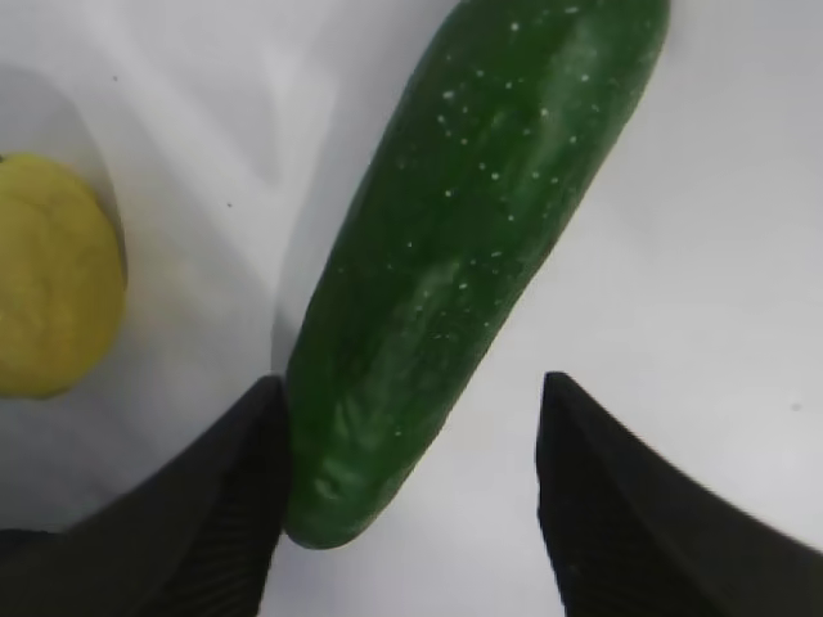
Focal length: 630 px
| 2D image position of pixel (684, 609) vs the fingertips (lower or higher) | Lower |
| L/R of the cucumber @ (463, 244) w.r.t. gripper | Right |
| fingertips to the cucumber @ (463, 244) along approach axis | 0.019 m |
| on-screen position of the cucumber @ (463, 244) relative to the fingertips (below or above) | Above |
